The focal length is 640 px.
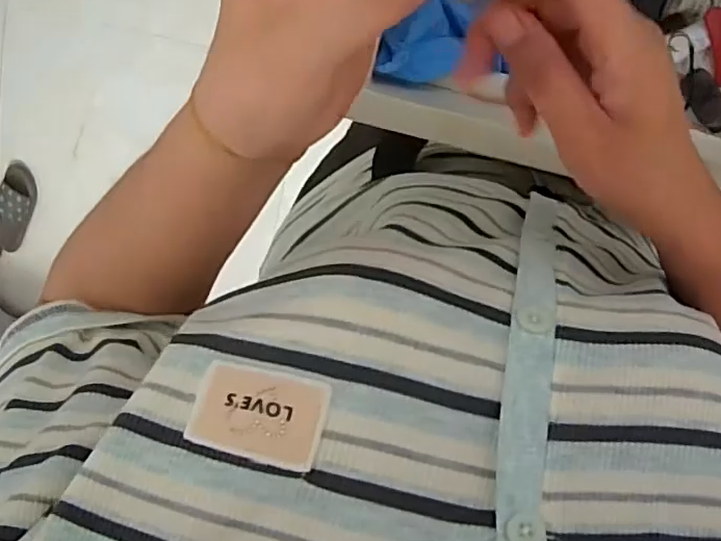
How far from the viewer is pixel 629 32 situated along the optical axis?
189 millimetres

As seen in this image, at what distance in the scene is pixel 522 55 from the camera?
0.687 feet

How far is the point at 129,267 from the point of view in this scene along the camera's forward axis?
28.5 centimetres

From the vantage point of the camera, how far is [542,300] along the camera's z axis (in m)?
0.227

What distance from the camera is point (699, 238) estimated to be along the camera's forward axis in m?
0.240
